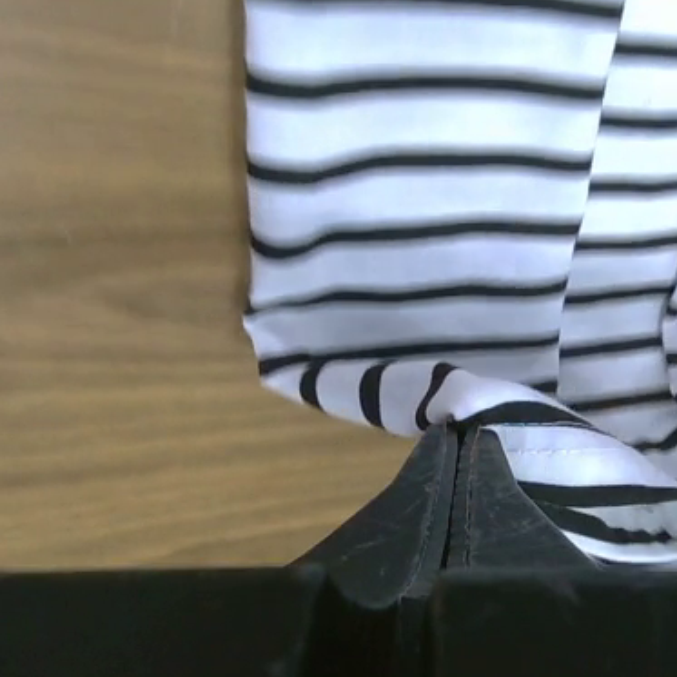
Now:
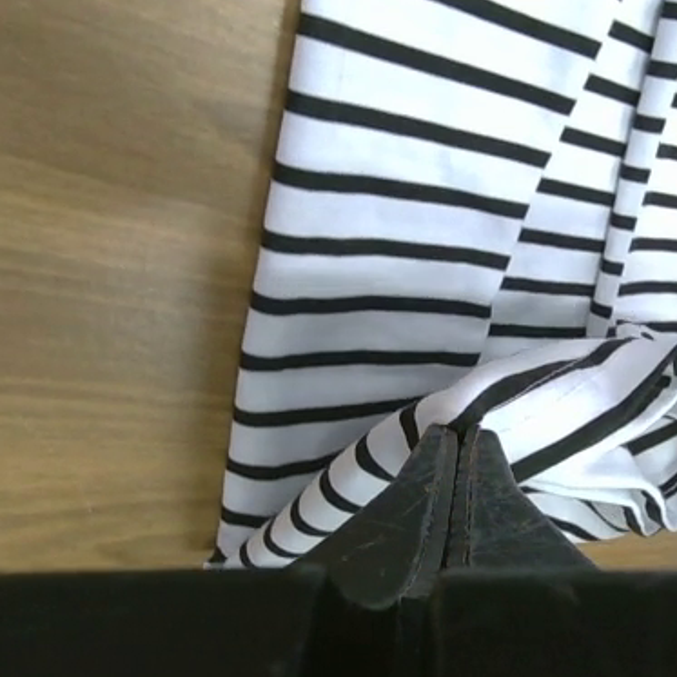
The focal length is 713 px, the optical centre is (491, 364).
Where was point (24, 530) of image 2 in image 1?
out of view
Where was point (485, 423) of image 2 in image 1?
moved
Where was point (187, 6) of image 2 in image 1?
out of view
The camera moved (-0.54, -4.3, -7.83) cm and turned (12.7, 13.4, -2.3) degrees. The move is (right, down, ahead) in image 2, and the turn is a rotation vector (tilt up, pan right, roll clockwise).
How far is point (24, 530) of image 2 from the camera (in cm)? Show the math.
Same point in image 1: out of view, so can't triangulate
Depth by eye: about 20.0 cm
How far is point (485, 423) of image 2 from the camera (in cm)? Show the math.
Same point in image 1: it moved, so can't triangulate
Depth by eye: about 15.3 cm
